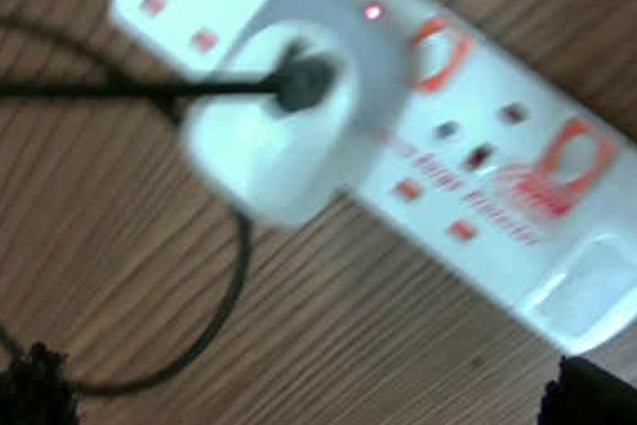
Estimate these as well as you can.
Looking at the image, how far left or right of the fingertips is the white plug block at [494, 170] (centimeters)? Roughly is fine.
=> Right 5cm.
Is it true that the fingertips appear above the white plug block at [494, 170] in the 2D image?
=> No.
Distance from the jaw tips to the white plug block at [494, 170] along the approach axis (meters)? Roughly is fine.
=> 0.09m.
